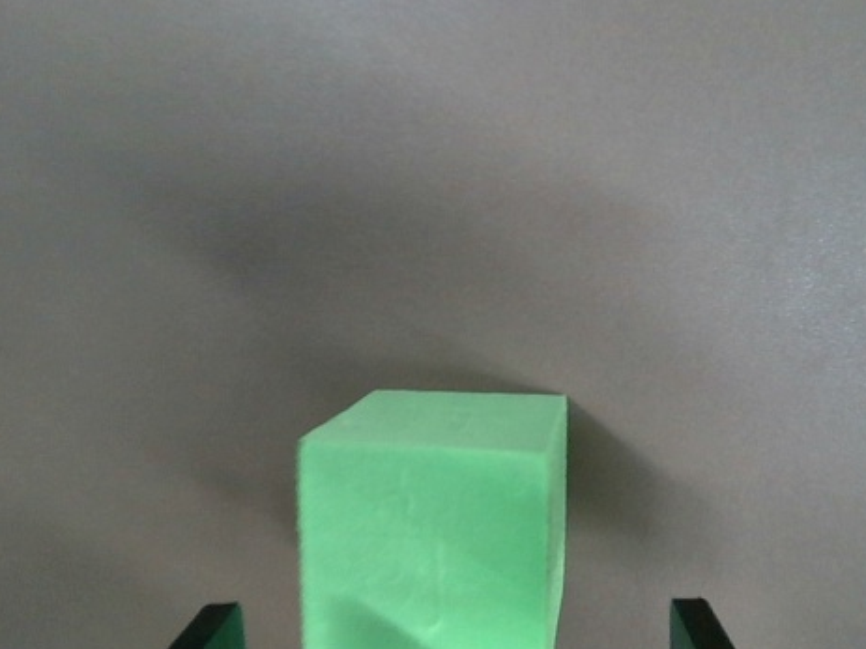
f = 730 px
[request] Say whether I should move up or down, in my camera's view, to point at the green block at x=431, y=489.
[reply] up
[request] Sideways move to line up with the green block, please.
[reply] 0.6 cm to the left
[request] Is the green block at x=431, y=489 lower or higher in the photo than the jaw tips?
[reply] higher
